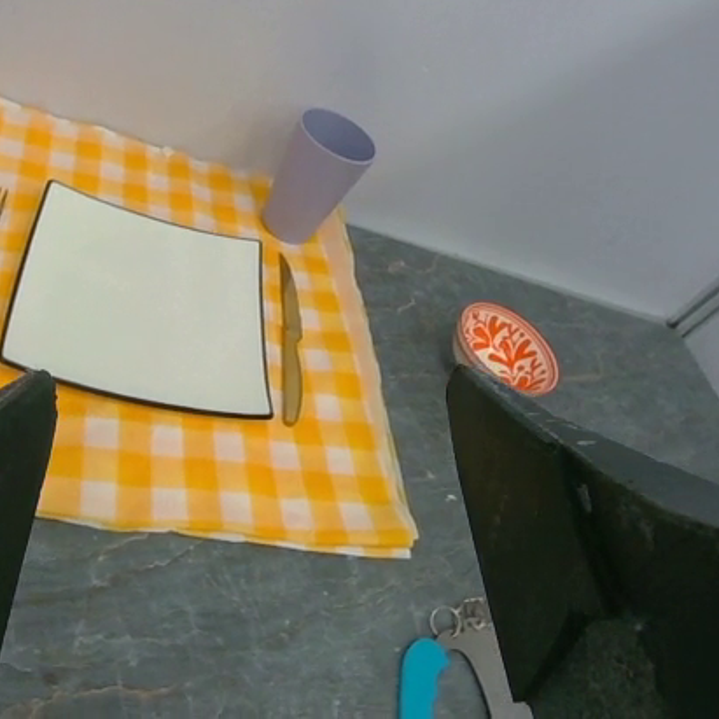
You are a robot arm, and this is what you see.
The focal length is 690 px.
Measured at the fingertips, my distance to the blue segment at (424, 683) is 42.3 centimetres.
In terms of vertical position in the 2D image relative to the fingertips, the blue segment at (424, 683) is further down.
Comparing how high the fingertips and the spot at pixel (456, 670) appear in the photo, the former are higher.
